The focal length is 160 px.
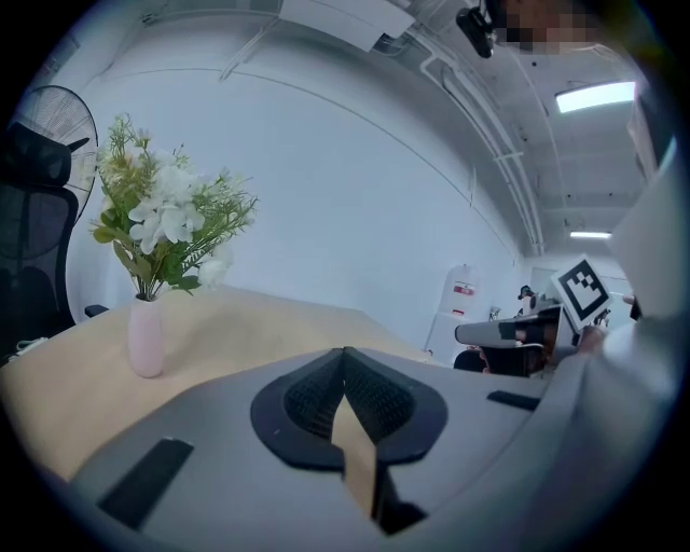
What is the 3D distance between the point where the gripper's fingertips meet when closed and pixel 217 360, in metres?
0.298

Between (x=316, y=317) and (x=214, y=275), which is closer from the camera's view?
(x=214, y=275)

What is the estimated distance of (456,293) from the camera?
1.256 meters

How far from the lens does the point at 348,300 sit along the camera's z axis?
1.007m

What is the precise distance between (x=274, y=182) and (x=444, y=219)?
1.409 metres

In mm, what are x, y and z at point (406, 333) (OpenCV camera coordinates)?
(527, 510, 1250)

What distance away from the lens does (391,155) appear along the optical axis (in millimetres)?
1032

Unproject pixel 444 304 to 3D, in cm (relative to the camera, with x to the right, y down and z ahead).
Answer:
(92.6, 29.5, 133.2)

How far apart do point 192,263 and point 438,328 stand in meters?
1.633

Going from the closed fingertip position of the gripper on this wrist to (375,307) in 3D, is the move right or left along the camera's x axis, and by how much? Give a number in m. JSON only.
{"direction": "right", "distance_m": 0.214}

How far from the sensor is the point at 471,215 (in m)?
1.518

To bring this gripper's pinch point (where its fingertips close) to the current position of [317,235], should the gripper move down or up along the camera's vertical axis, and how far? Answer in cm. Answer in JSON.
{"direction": "up", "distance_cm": 26.1}

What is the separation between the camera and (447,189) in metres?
1.311

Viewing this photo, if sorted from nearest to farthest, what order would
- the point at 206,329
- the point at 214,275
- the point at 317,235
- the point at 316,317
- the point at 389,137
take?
the point at 214,275 → the point at 206,329 → the point at 316,317 → the point at 317,235 → the point at 389,137

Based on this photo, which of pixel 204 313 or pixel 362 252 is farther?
pixel 362 252

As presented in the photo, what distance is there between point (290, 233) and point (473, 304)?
5.157ft

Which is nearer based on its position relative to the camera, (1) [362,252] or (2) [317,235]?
(2) [317,235]

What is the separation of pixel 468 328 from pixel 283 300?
0.772m

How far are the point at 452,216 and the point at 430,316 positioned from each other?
986 mm

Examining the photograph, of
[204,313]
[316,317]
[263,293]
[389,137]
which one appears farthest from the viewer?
[389,137]

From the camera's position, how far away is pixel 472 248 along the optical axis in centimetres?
157.1

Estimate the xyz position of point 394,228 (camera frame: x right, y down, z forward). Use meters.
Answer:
(0.354, -0.313, 1.090)

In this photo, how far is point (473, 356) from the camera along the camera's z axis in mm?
618

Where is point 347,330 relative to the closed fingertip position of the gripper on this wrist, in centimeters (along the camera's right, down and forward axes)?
(0.8, 17.7, 51.1)

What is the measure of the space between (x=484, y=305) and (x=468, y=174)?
1.798 meters

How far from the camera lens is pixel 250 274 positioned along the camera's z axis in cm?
77.1

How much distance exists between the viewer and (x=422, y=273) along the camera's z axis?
1.244 metres
